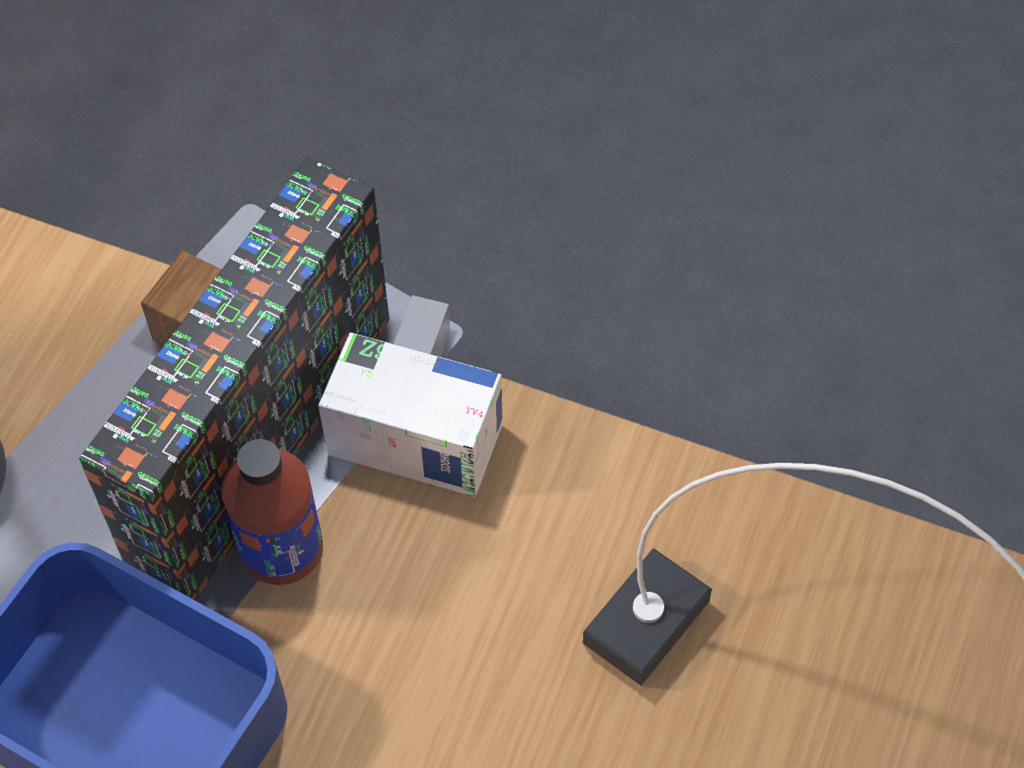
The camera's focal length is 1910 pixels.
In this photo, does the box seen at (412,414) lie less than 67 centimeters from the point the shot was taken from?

no

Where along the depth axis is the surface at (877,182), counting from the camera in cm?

Its depth is about 266 centimeters.

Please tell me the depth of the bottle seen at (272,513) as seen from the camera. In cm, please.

The depth is 135 centimeters.

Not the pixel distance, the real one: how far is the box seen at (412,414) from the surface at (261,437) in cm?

They're about 11 centimeters apart.

